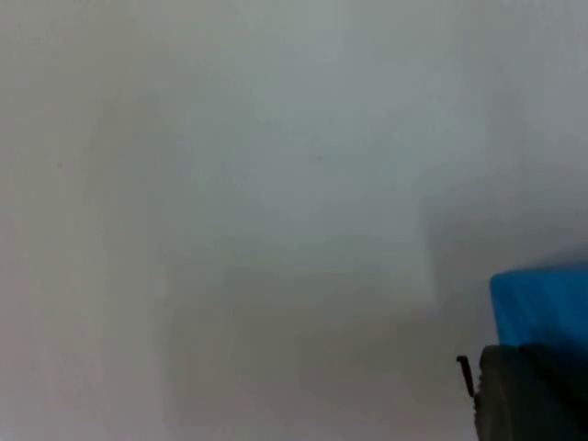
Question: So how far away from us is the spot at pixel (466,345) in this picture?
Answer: 0.149 meters

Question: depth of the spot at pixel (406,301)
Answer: 0.146 meters

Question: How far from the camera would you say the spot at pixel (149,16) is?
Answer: 0.140 meters

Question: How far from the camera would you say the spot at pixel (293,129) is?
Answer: 0.145 meters

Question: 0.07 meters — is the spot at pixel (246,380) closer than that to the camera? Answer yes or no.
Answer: No

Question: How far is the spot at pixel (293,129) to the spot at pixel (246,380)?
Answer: 0.064 meters

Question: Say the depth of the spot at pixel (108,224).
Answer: 0.133 meters

